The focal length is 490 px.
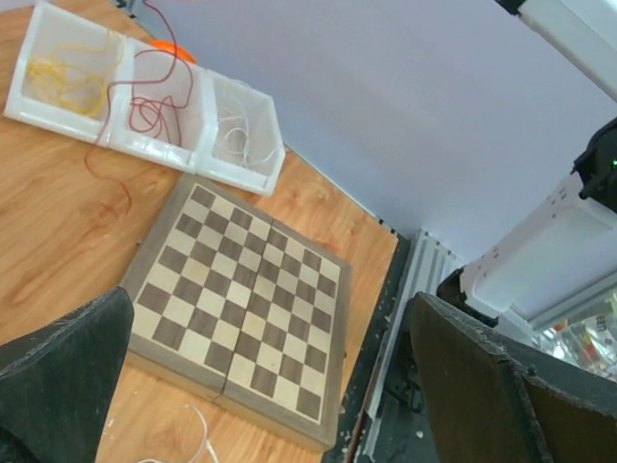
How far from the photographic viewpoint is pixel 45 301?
0.470m

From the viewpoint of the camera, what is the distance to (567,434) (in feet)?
0.238

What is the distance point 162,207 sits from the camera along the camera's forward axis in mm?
635

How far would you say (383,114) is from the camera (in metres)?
0.899

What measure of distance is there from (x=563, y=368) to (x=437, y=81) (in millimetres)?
817

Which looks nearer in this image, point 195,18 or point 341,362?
point 341,362

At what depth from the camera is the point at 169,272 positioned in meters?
0.549

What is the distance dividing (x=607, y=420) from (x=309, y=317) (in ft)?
1.893

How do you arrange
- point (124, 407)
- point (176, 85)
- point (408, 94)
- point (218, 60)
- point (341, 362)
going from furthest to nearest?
point (218, 60) → point (408, 94) → point (176, 85) → point (341, 362) → point (124, 407)

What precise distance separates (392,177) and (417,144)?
8.1 centimetres

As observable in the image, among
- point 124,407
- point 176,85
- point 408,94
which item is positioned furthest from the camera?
point 408,94

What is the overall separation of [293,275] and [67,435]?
56.8 centimetres

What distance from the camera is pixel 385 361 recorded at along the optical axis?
70.2 cm

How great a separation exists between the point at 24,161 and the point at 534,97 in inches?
29.60

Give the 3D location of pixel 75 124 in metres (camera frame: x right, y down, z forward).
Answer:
(-0.285, -0.131, 0.581)

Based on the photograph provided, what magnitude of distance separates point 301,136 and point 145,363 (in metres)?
0.604

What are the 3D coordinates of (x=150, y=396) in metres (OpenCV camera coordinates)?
(-0.158, 0.165, 0.475)

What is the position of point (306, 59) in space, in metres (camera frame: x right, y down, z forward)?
(-0.005, -0.308, 0.888)

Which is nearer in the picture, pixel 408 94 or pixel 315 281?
pixel 315 281

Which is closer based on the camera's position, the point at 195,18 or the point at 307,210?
the point at 307,210

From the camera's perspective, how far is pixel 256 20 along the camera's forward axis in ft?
2.887

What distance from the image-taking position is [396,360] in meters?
0.709

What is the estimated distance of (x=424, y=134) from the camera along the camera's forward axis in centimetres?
89.7
